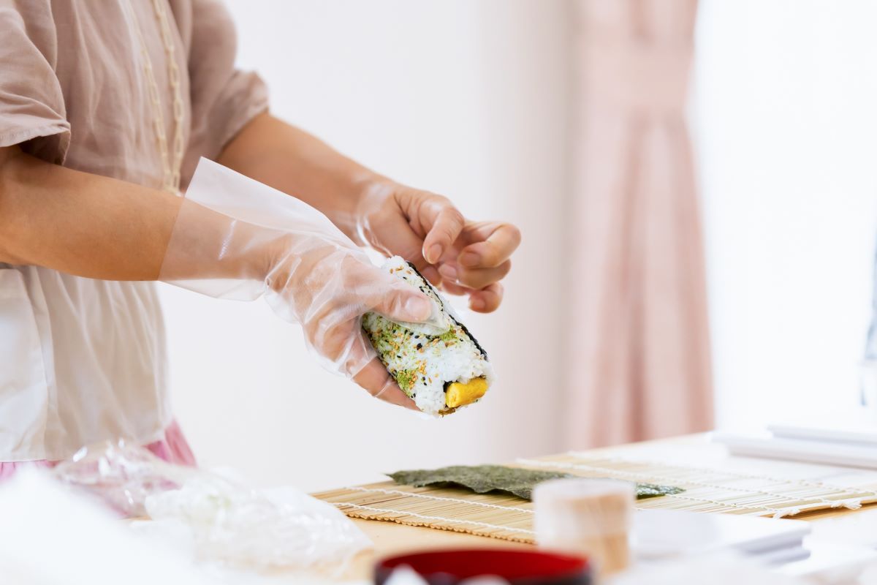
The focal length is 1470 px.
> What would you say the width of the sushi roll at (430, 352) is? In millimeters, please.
My estimate is 60 millimetres.
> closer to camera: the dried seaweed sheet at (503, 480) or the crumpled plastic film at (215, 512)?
It looks like the crumpled plastic film is nearer.
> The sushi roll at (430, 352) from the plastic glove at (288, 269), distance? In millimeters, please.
113 millimetres or so.
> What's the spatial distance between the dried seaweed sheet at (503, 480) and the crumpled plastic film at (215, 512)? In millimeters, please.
It comes to 301 millimetres.
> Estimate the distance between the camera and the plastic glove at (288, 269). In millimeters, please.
Around 1004 millimetres.
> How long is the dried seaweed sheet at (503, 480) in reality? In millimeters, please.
My estimate is 225 millimetres.
